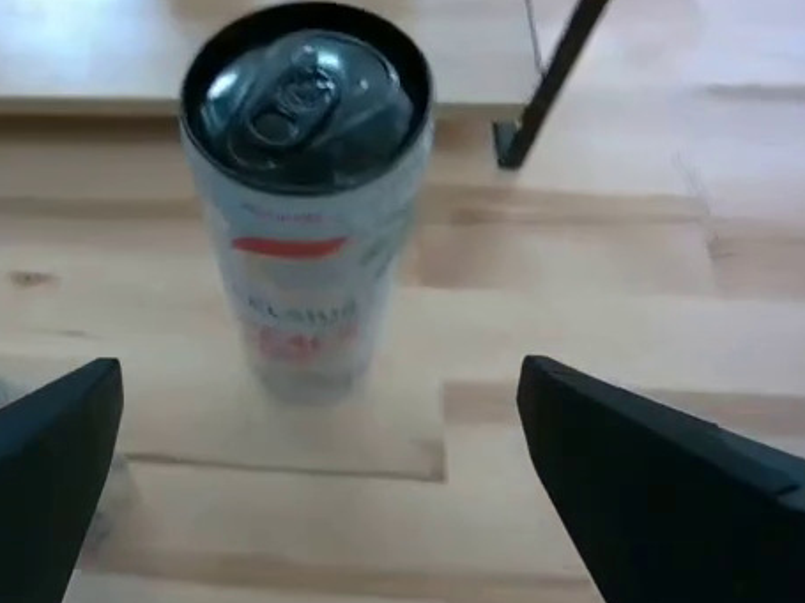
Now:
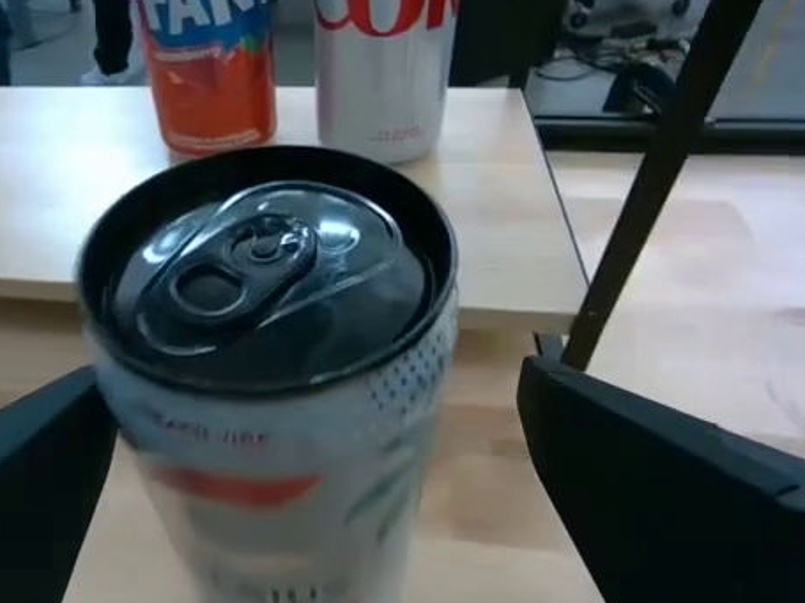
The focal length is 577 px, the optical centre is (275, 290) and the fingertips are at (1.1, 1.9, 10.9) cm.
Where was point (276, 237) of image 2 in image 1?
[312, 83]
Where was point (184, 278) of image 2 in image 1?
[255, 116]
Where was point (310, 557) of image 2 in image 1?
[335, 290]
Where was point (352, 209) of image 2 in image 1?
[361, 56]
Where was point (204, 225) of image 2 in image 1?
[260, 73]
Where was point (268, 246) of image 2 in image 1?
[309, 91]
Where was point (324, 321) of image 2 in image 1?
[348, 143]
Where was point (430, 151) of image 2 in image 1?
out of view
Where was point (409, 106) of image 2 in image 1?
out of view
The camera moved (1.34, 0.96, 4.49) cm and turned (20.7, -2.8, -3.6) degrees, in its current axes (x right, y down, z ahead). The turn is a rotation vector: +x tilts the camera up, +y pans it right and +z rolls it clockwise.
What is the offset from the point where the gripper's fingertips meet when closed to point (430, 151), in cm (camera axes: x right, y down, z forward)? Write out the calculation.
In image 1: out of view, so can't triangulate
Depth by eye ≈ 29.7 cm
Right of the camera = (x - centre x) × depth / focal length = (430 - 275) × 29.7 / 577 = 8.0 cm
Down from the camera = (y - centre y) × depth / focal length = (151 - 290) × 29.7 / 577 = -7.2 cm
From the fingertips = (right, down, depth) - fingertips = (8.0, -7.2, 29.7) - (1.1, 1.9, 10.9) = (6.9, -9.1, 18.8) cm
Between the fingers? no
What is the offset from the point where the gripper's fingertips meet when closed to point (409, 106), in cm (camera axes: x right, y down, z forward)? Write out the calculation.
In image 1: out of view, so can't triangulate
Depth by eye ≈ 26.9 cm
Right of the camera = (x - centre x) × depth / focal length = (409 - 275) × 26.9 / 577 = 6.2 cm
Down from the camera = (y - centre y) × depth / focal length = (106 - 290) × 26.9 / 577 = -8.6 cm
From the fingertips = (right, down, depth) - fingertips = (6.2, -8.6, 26.9) - (1.1, 1.9, 10.9) = (5.1, -10.5, 16.0) cm
Between the fingers? no
